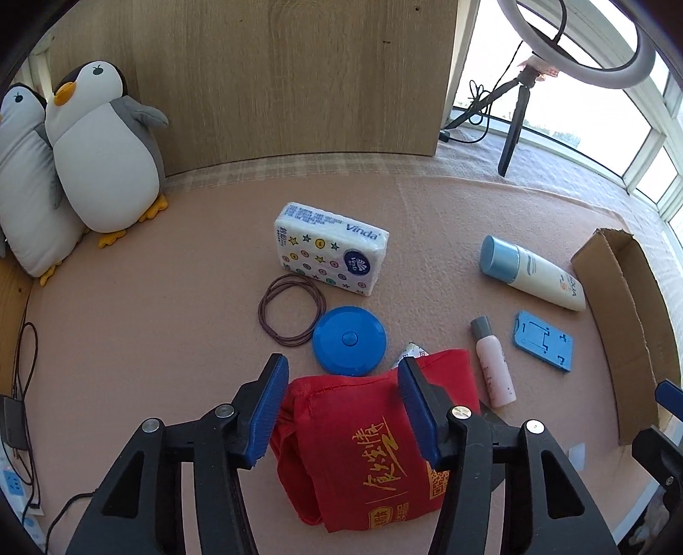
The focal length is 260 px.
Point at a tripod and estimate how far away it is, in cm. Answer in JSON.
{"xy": [515, 128], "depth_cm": 26.8}
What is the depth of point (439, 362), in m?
0.14
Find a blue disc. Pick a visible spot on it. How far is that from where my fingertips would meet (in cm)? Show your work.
Where the fingertips would meet: at (342, 359), depth: about 13.1 cm
Blue disc: at (349, 340), depth: about 17.0 cm
Ahead = object depth - fingertip depth = 17.0 - 13.1 = 3.9 cm
Right of the fingertips: about 0.5 cm
Down from the fingertips: about -0.3 cm
Straight-line distance = sqrt(ahead^2 + right^2 + down^2) = sqrt(3.9^2 + 0.5^2 + (-0.3)^2) = 3.9 cm
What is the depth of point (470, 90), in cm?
30.2
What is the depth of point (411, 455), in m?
0.10
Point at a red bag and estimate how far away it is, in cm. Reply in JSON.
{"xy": [352, 467], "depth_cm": 10.0}
